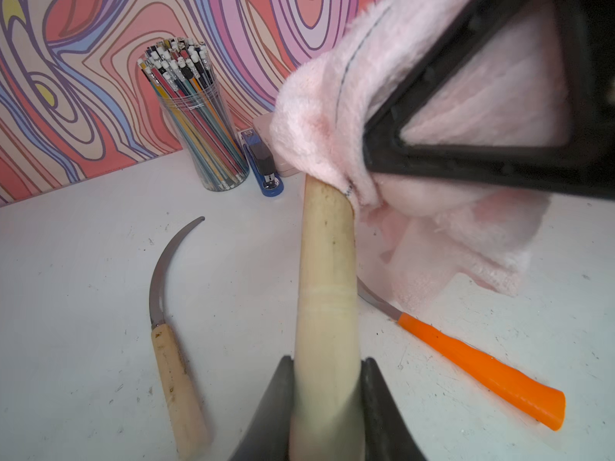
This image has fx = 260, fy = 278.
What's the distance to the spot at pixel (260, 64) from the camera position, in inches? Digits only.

20.3

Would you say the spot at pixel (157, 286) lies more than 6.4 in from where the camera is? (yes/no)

yes

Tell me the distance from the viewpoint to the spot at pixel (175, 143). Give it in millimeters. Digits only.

556

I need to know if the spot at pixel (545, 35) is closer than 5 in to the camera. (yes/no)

yes

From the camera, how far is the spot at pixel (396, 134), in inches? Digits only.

3.4

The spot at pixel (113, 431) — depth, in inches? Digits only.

10.2

